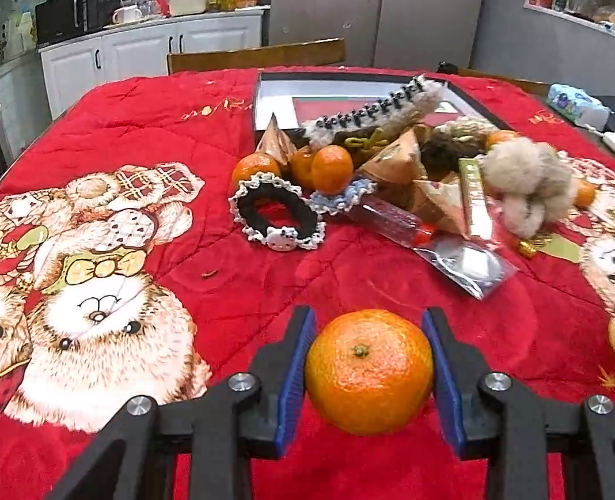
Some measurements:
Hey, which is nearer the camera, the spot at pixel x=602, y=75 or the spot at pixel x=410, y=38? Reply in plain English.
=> the spot at pixel x=602, y=75
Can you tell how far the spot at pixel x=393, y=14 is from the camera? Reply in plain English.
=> Depth: 1153 millimeters.
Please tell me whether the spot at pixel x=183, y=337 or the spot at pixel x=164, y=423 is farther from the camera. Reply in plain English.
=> I think the spot at pixel x=183, y=337.
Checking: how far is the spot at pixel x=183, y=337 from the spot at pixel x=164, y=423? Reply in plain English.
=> Best guess: 125 millimeters.
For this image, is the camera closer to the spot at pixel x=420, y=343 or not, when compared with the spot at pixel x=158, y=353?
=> Yes
